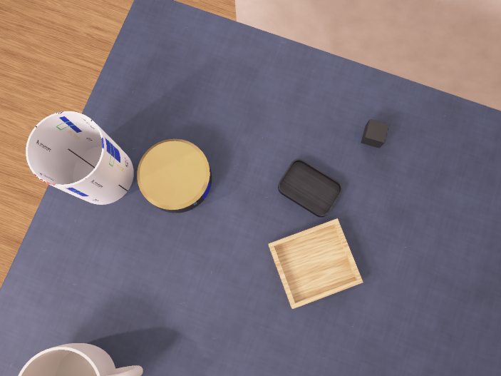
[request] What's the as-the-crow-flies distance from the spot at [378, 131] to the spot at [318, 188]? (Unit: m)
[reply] 0.099
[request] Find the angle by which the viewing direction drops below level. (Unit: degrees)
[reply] 79
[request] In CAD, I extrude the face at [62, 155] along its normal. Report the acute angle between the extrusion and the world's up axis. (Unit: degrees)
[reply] 90
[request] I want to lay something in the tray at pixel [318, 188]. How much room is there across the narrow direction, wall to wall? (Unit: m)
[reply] 0.045
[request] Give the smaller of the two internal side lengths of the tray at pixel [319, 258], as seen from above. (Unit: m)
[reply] 0.069
